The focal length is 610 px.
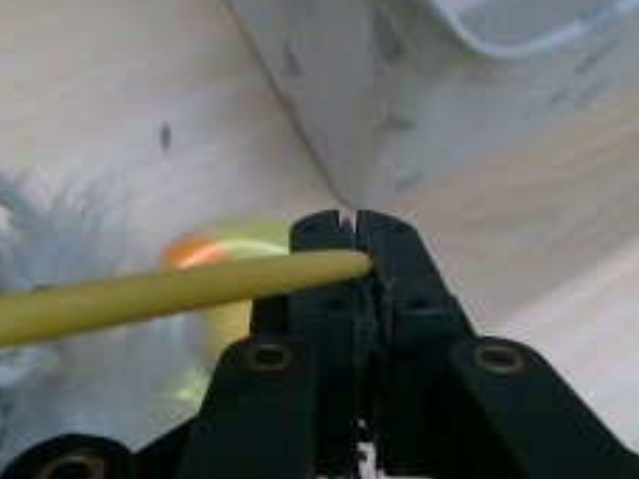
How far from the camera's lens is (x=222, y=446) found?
6.0cm

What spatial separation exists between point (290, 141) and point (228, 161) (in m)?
0.04

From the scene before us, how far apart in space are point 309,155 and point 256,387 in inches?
11.61

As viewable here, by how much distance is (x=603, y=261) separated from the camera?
362 millimetres

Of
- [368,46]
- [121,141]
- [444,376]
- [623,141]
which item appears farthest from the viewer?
[623,141]

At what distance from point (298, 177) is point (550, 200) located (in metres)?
0.15

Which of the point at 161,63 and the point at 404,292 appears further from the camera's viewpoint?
the point at 161,63

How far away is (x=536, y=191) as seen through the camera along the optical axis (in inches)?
14.41

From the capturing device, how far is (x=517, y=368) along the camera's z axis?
7.4cm

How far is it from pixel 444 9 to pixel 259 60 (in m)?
0.22

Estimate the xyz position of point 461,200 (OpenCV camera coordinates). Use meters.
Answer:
(0.083, -0.023, 0.361)

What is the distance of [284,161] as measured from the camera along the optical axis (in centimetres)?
35.5

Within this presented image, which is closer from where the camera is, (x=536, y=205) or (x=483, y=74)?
(x=483, y=74)

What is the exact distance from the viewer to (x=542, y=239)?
361 millimetres

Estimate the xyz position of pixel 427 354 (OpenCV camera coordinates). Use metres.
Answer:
(0.014, 0.015, 0.083)

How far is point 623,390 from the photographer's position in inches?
13.74

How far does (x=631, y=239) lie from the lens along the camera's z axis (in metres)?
0.37

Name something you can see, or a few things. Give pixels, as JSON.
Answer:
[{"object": "thin yellow stick", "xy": [79, 309]}]
